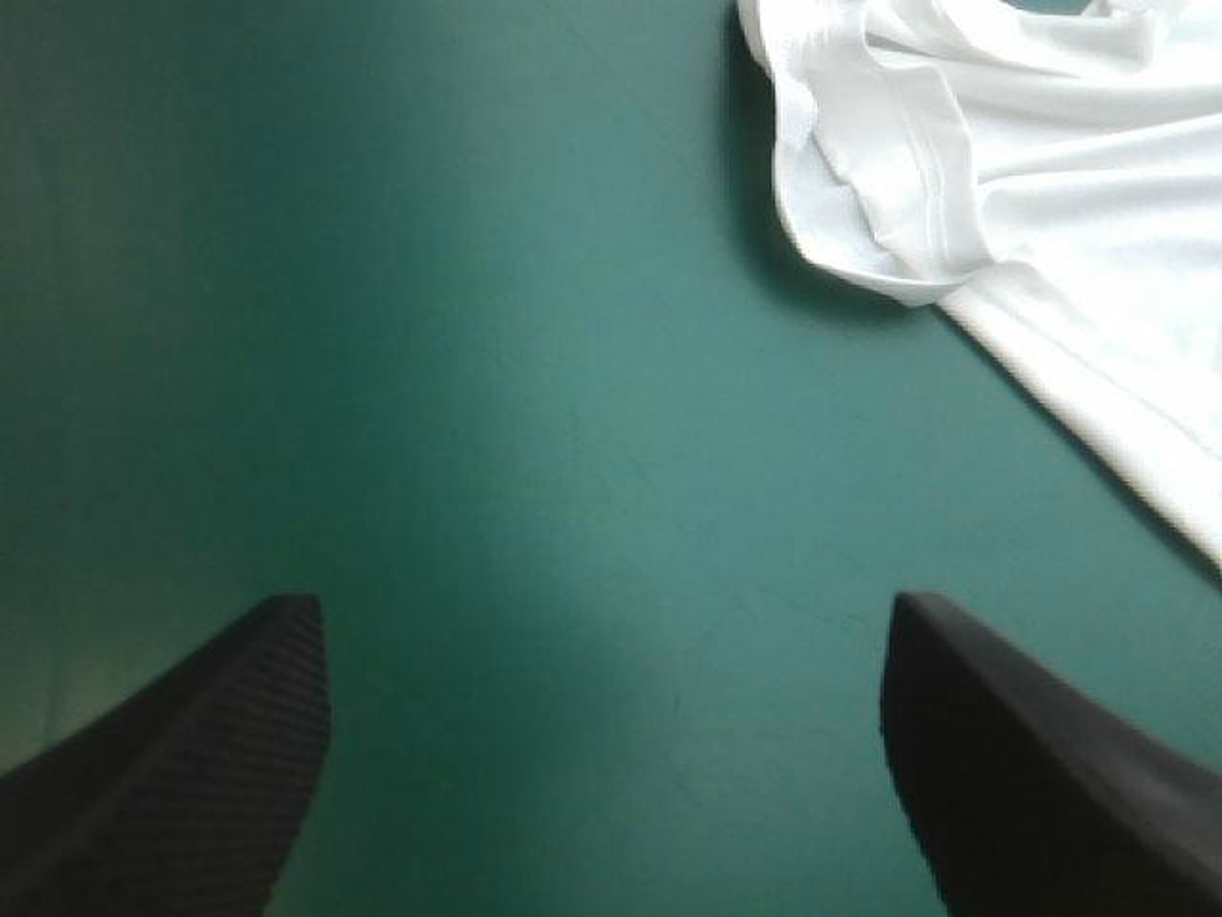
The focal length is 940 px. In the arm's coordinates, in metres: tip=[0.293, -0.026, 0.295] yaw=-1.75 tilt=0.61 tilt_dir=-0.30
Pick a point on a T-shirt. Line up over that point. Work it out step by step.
T-shirt: at (1032, 172)
Where the gripper would land: (557, 650)
Gap right in the picture ~ 0.197 m
Gap up in the picture ~ 0.186 m
Picture right, in the arm's axes = (cos(yaw), sin(yaw)) = (cos(-1.75), sin(-1.75)) = (-0.178, -0.984)
Picture up, in the arm's axes = (-sin(yaw), cos(yaw)) = (0.984, -0.178)
Move = gap right * picture right + gap up * picture up = 0.197 * (-0.178, -0.984) + 0.186 * (0.984, -0.178) = (0.148, -0.227) m
Target = tip + move = (0.293, -0.026) + (0.148, -0.227) = (0.441, -0.253) m
Distance to move = sqrt(0.148**2 + (-0.227)**2) = 0.271 m
Already lined up (within 0.02 m)? 0.271 >= 0.02, so no
